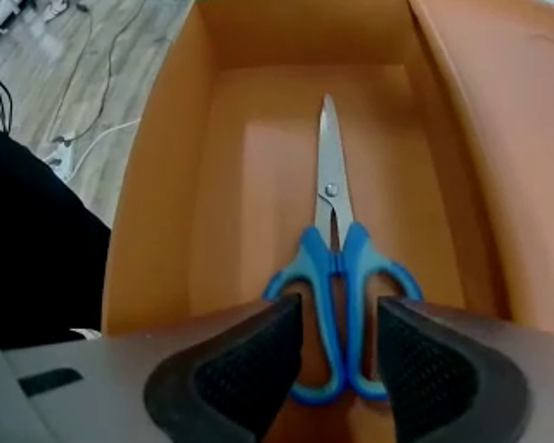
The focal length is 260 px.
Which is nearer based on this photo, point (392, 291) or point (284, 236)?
point (392, 291)

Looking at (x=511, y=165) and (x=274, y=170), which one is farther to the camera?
(x=274, y=170)

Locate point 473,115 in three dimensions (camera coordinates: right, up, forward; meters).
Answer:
(0.094, 0.049, 0.096)

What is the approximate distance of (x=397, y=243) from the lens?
0.467ft

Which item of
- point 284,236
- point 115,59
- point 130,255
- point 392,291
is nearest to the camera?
point 130,255

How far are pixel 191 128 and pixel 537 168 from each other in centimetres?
20.1

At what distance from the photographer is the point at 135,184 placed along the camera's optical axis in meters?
0.116

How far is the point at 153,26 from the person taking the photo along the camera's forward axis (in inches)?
59.85

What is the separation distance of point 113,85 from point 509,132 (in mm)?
1855

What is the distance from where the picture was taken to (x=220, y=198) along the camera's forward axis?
16.9cm

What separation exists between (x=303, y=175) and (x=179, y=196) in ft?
0.249

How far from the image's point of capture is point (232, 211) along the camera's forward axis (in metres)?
0.165

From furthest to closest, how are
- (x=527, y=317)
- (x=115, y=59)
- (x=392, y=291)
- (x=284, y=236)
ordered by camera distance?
(x=115, y=59)
(x=284, y=236)
(x=392, y=291)
(x=527, y=317)

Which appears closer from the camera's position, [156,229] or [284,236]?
[156,229]

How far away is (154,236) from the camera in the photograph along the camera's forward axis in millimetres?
131

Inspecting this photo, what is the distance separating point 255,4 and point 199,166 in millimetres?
120

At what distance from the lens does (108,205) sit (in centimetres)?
117.7

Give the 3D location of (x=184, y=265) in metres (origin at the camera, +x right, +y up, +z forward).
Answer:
(-0.054, -0.026, 0.156)

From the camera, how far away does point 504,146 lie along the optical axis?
90 mm

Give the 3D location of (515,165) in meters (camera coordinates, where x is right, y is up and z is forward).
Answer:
(0.109, 0.021, 0.088)

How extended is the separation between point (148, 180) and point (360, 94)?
152 millimetres

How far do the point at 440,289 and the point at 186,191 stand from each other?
160 millimetres

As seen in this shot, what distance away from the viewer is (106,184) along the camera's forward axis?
1.202 metres
